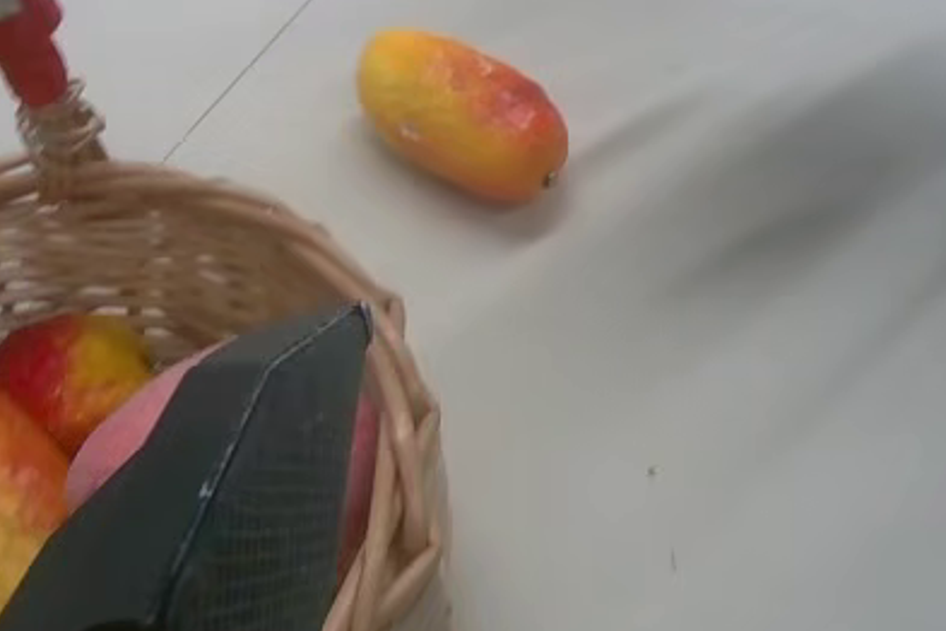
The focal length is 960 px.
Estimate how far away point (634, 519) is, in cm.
28.1
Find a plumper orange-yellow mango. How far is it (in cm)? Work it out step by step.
Pixel: (458, 111)
Endpoints: (431, 172), (489, 56)
Size in pixels = sqrt((489 - 431)^2 + (172 - 56)^2) = 130 px
Real size ≈ 5.4 cm
Distance from the camera = focal length * real size / size in pixels = 960 * 5.4 / 130 = 39.9 cm
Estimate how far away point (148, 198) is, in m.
0.262
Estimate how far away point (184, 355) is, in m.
0.278
